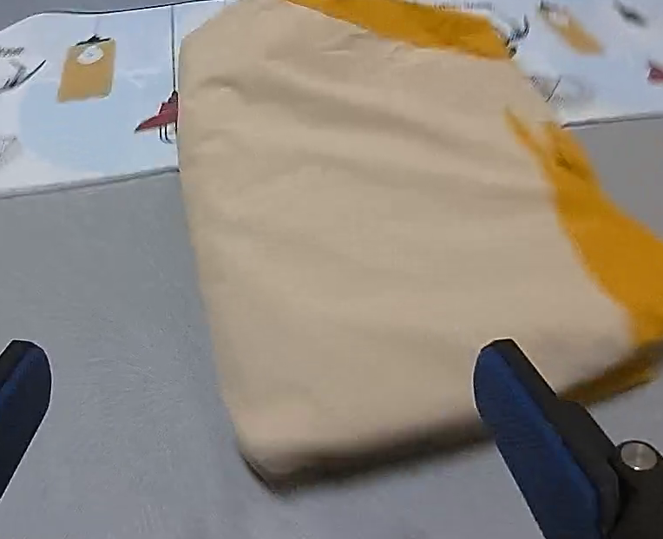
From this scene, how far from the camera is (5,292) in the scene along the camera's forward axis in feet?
1.106

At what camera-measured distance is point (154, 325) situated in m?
0.336

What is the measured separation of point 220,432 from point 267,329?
0.077 meters

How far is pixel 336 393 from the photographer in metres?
0.253

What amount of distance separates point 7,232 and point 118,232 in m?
0.097

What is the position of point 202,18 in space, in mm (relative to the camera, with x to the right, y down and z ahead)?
(-149, -295, 566)

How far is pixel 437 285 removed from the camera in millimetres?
288

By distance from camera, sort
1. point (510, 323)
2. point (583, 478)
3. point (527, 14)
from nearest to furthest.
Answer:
point (583, 478)
point (510, 323)
point (527, 14)

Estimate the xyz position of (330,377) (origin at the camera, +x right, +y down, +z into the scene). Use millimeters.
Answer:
(0, 53, 257)

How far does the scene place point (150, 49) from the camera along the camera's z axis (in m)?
0.524

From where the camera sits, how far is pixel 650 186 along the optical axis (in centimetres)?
44.9

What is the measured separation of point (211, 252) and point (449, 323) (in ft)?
0.460

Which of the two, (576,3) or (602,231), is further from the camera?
(576,3)

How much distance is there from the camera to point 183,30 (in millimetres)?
547

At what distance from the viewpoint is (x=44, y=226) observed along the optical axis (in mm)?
374

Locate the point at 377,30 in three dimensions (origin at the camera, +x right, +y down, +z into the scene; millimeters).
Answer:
(42, -194, 407)

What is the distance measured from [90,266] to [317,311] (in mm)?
187

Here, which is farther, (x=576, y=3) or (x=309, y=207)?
(x=576, y=3)

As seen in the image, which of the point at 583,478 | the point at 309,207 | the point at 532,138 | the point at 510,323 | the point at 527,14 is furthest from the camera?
the point at 527,14

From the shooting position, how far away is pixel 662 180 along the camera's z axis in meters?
0.455

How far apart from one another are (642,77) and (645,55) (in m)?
0.069

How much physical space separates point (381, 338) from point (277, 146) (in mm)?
151
